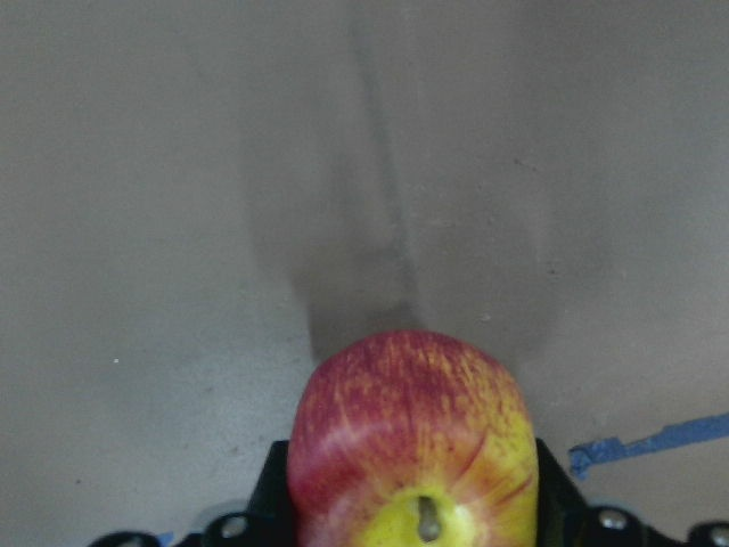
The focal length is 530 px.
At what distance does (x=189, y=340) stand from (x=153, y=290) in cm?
2.0

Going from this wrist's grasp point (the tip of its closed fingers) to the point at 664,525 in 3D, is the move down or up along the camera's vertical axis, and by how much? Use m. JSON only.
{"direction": "down", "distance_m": 0.039}

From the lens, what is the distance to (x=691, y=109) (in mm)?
157

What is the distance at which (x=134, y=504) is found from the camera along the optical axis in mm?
190

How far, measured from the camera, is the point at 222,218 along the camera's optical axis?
6.36 inches

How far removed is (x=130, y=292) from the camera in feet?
0.549

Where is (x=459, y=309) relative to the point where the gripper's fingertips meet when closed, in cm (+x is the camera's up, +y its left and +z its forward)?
(4.7, -1.8, 1.3)

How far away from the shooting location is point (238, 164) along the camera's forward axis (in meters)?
0.157

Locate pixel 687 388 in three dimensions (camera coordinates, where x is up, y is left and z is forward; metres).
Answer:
(-0.042, -0.111, 0.185)

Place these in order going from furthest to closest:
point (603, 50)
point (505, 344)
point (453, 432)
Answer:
1. point (505, 344)
2. point (603, 50)
3. point (453, 432)

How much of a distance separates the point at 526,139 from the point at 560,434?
0.343 feet

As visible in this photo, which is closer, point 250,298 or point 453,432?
point 453,432

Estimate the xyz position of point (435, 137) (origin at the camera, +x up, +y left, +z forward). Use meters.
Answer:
(0.040, -0.019, 0.157)

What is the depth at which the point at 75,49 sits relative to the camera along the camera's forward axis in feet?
0.482

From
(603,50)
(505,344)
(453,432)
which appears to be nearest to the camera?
(453,432)

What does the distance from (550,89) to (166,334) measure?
0.142 m

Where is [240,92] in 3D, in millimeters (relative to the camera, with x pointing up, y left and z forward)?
(51, 38, 152)

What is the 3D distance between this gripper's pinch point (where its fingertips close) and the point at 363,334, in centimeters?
4.3

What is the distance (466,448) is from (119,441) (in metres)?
0.129

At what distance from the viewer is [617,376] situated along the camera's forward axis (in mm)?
182

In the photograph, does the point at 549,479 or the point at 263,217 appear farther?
the point at 263,217

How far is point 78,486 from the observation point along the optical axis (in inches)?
7.38

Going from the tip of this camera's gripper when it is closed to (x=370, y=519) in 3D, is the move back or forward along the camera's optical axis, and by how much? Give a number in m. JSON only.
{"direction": "back", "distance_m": 0.040}

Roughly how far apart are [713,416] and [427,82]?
15.5 centimetres

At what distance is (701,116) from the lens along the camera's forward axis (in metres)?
0.158

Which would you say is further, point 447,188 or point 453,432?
point 447,188

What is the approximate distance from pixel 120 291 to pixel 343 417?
0.090 metres
